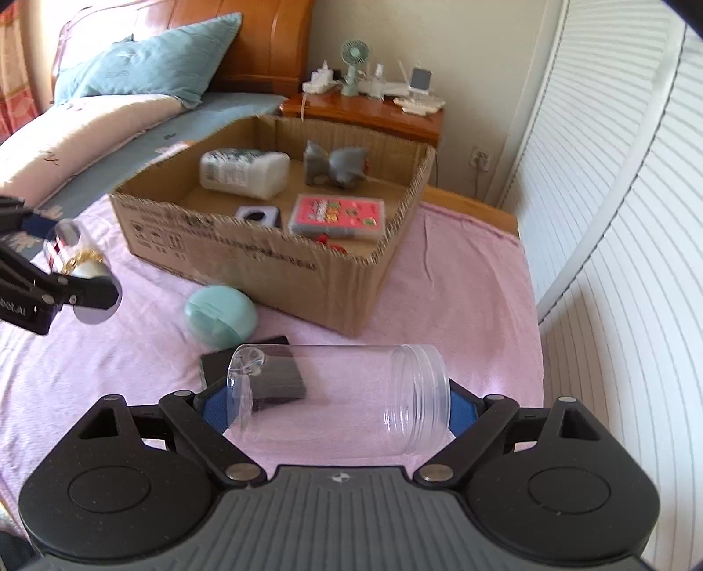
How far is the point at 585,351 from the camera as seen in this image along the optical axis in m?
0.401

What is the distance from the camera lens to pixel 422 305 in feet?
0.902

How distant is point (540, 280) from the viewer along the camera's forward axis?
701 millimetres

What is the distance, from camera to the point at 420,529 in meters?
0.041

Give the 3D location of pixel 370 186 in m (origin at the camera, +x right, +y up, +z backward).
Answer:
(0.035, 0.139, -0.378)

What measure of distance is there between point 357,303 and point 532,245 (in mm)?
800

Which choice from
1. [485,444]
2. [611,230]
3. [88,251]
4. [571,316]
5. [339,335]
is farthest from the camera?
[571,316]

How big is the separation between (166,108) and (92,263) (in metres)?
0.872

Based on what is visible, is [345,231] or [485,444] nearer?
[485,444]

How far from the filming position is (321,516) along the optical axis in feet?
0.146

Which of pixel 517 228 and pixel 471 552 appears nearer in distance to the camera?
pixel 471 552

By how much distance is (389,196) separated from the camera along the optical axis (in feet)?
1.201

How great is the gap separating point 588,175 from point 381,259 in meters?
0.639

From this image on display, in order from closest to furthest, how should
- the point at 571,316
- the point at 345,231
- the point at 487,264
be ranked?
1. the point at 345,231
2. the point at 487,264
3. the point at 571,316

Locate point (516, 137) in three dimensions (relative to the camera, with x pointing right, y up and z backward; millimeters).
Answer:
(666, 628, -1004)

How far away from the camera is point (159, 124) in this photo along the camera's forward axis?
74.5 cm

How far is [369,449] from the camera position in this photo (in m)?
0.115

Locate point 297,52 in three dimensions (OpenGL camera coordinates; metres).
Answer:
(-0.148, 0.832, -0.854)

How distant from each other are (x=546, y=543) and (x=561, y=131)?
0.994 metres

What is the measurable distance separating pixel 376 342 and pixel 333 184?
20.8cm

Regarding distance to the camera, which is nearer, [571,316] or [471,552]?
[471,552]

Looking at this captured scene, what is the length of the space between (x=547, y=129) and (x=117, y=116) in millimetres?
1247

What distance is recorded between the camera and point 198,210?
0.313m
